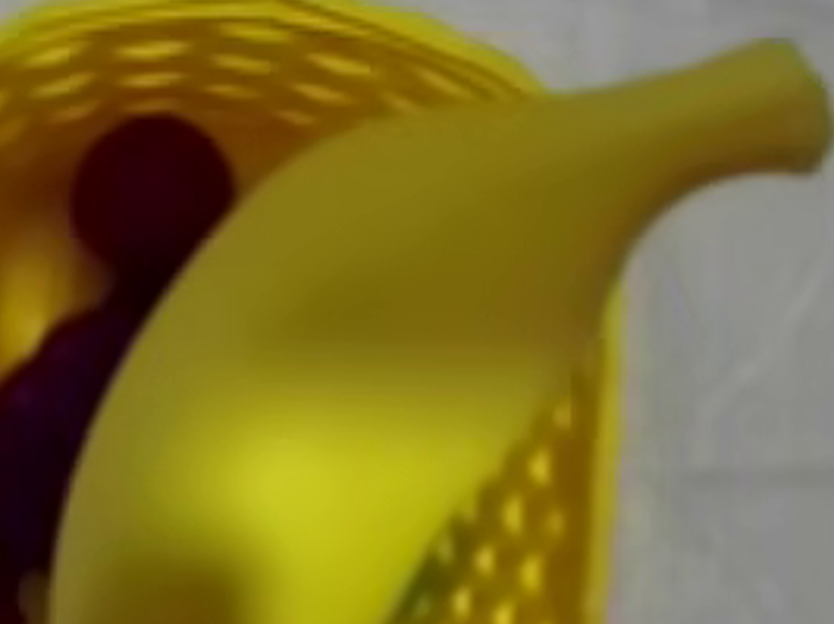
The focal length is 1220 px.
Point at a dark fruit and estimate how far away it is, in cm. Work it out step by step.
Location: (148, 183)
Endpoints: (97, 253), (200, 131)
Span in the image = sqrt((200 - 97)^2 + (253 - 131)^2) = 160 px
True span: about 4.4 cm
Depth = focal length * true span / span in the image = 1220 * 4.4 / 160 = 33.5 cm
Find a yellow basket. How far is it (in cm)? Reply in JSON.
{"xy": [274, 64], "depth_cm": 29.6}
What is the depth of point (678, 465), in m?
0.399
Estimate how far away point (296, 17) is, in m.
0.272
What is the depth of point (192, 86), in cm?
31.7
